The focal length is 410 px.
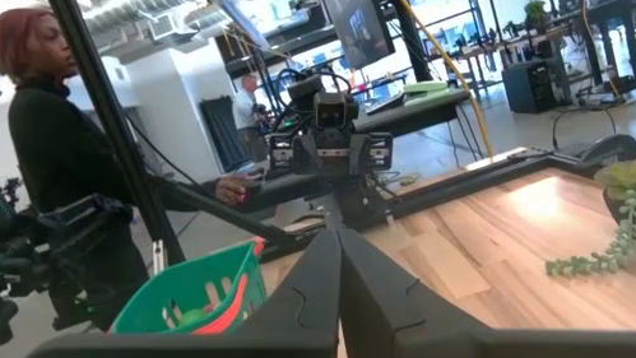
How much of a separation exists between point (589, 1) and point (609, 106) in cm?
94.9

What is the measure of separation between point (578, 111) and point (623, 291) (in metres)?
4.26

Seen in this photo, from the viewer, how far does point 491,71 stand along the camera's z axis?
4744 millimetres

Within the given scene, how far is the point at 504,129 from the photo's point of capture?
424.9 centimetres

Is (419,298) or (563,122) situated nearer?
(419,298)

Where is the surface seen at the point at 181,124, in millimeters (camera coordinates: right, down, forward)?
(-1658, -666, 4933)

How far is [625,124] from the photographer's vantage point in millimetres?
3229

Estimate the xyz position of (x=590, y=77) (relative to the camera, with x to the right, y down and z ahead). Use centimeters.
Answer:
(255.8, -95.9, 393.0)

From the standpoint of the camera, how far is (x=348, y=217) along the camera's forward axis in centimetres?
77.9

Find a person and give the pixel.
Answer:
[64, 170]

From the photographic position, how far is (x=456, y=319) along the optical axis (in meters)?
0.06

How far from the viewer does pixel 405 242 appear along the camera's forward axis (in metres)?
0.67

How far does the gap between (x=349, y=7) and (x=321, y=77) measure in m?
0.58

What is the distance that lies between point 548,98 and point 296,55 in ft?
9.24

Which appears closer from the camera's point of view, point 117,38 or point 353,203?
point 353,203

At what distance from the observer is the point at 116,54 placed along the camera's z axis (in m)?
4.63

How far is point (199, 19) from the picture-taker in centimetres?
489.0

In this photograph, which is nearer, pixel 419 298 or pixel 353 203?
pixel 419 298
